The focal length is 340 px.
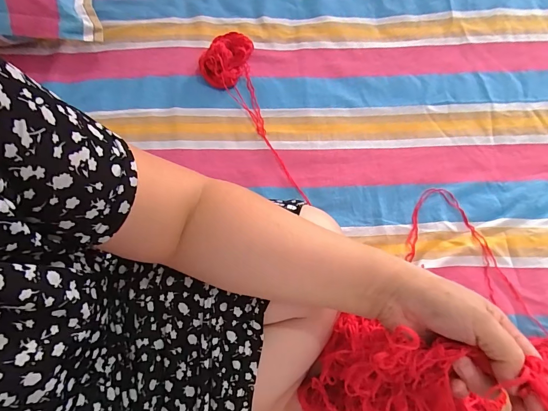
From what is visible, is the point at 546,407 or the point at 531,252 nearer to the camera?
the point at 546,407

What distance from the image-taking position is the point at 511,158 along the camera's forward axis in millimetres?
550

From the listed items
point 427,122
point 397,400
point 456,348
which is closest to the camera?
point 456,348

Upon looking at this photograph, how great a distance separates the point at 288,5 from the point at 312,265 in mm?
574

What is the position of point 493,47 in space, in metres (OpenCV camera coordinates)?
(0.392, -0.283, 0.616)

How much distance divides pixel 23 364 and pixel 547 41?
0.861 meters

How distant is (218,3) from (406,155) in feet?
1.527

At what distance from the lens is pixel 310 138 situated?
56.2 centimetres

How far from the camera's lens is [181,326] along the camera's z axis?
1.127 feet

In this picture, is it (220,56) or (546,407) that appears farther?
(220,56)

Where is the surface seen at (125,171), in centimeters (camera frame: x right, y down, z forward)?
(-11.4, -2.6, 26.0)

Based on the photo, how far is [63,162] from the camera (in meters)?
0.220

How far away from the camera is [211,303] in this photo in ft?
1.094

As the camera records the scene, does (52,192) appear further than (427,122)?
No

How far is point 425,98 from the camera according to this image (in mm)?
579

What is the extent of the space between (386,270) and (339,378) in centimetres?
15.0

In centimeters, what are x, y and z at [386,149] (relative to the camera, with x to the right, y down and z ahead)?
(18.4, -9.2, 56.2)

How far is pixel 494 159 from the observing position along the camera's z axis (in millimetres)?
548

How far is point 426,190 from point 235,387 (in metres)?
0.390

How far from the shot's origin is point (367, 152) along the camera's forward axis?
56.1cm

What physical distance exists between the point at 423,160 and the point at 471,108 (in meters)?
0.131

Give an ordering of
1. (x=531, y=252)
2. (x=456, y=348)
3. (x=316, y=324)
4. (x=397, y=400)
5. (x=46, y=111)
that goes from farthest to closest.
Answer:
(x=531, y=252) → (x=316, y=324) → (x=397, y=400) → (x=456, y=348) → (x=46, y=111)

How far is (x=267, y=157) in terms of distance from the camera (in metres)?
0.551
